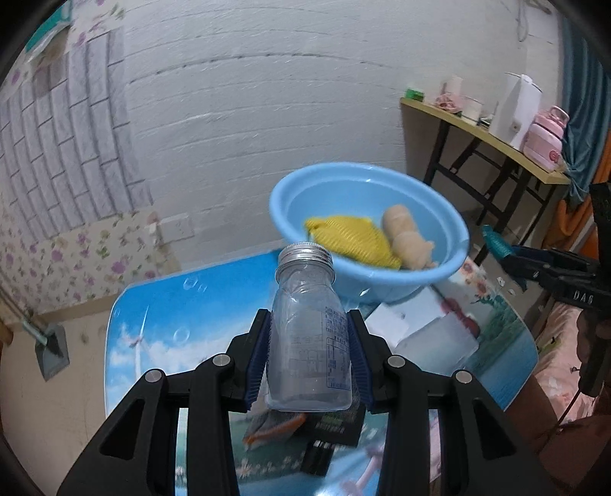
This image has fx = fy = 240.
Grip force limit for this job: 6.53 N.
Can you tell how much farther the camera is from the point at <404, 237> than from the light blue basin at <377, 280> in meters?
0.061
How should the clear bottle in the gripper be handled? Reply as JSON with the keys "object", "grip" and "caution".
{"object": "clear bottle with silver lid", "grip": "hold the body evenly between both jaws", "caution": "use gentle force and set it down upright, as it may be breakable"}
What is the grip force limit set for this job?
6.53 N
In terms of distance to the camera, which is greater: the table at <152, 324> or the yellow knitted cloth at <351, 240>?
table
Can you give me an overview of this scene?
A black gripper holds a clear bottle with a silver lid above a table with a colourful printed top. On the table are a light blue basin with a yellow item and a tan item inside, along with some other things. Behind it are a white brick wall and a small wooden-topped table with a white container and a pink one, and another robot arm reaches in from the right.
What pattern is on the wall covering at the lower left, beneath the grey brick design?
It has a floral print with small pinkish-purple flowers on a pale background.
